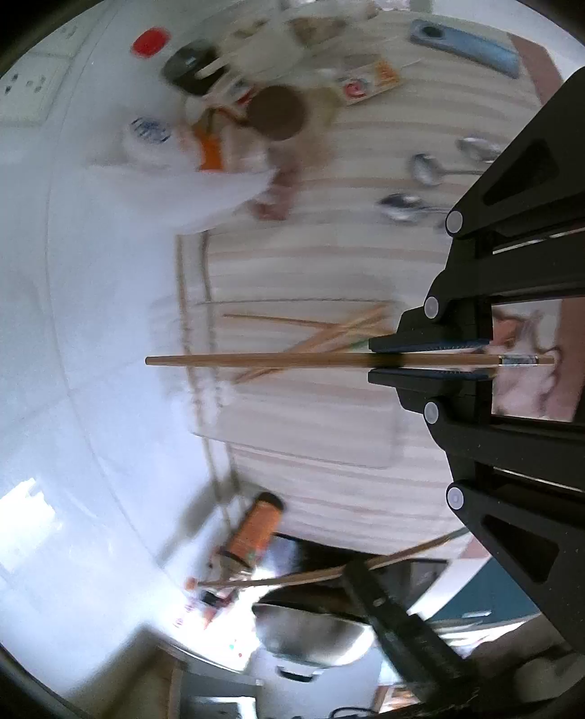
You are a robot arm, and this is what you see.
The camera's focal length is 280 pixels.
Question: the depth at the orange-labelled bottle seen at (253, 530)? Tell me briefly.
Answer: Maybe 38.4 centimeters.

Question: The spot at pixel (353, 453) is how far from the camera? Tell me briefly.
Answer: Close to 38.1 centimeters.

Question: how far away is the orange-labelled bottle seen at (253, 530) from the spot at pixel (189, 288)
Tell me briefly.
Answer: Looks like 37.7 centimeters.

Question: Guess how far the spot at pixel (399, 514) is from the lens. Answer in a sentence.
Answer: The spot at pixel (399, 514) sits about 39.5 centimeters away.

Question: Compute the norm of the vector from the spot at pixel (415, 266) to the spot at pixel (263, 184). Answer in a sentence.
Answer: That's roughly 18.7 centimeters.

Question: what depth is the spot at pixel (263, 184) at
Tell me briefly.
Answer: Maybe 24.6 centimeters.

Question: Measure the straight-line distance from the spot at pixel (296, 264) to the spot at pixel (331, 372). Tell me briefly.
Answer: Estimated: 14.1 centimeters.

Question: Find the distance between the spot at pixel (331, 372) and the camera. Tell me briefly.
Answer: 35.1 centimeters, roughly.

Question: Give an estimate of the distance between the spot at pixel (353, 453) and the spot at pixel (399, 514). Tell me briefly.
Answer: About 15.2 centimeters, straight-line.

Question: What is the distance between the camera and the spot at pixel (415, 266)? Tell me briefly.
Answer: 27.9 centimeters or so.

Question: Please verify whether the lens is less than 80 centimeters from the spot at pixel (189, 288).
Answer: yep

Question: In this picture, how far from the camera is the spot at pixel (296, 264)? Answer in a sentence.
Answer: It's roughly 31.8 centimeters from the lens.

